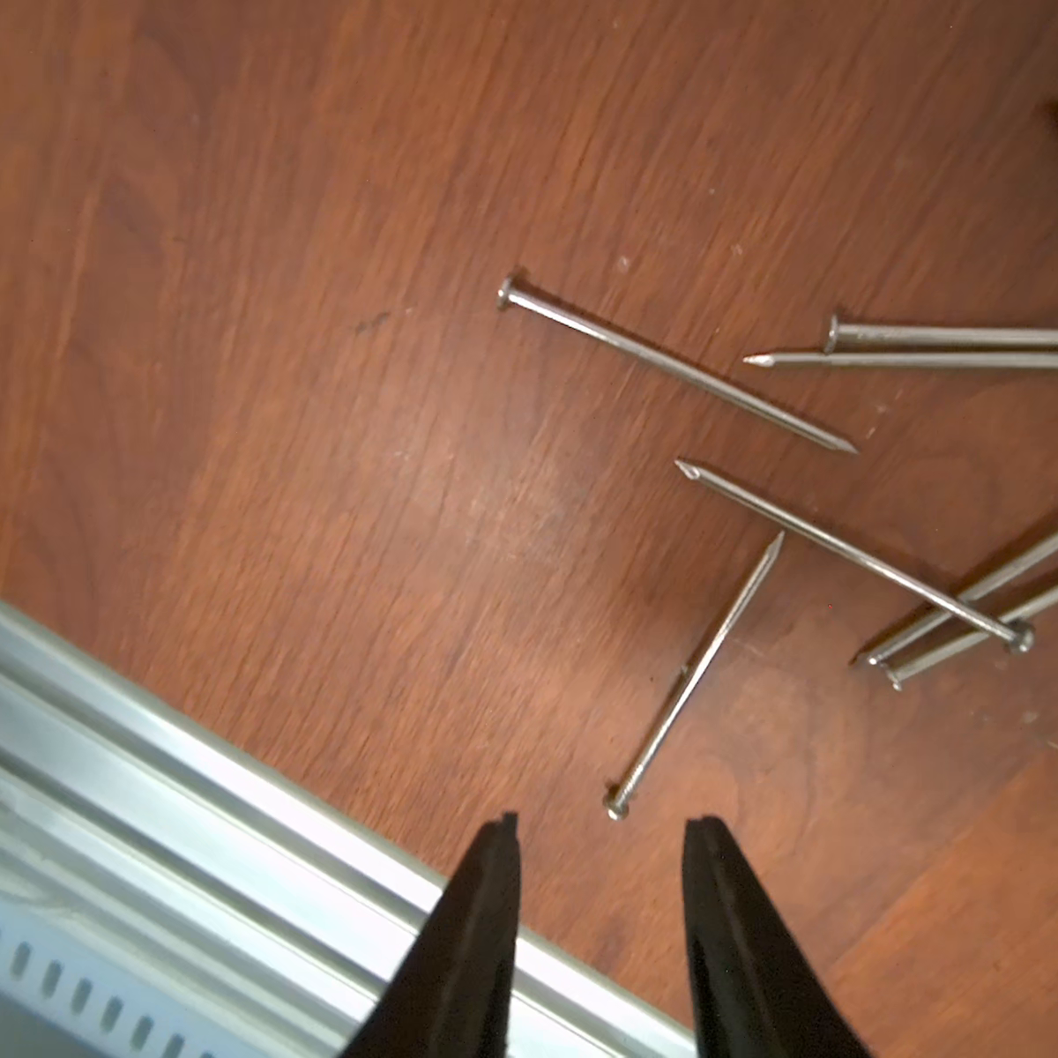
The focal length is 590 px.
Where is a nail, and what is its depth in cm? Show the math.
Pixel: (1019, 637)
Endpoints: (689, 462), (1032, 644)
Size in the image = sqrt((1032 - 689)^2 + (644 - 462)^2) = 388 px
True size: about 7.6 cm
Depth = focal length * true size / size in the image = 590 * 7.6 / 388 = 11.6 cm
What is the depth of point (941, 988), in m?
0.149
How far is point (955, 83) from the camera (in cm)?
9.9
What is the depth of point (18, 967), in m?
0.178
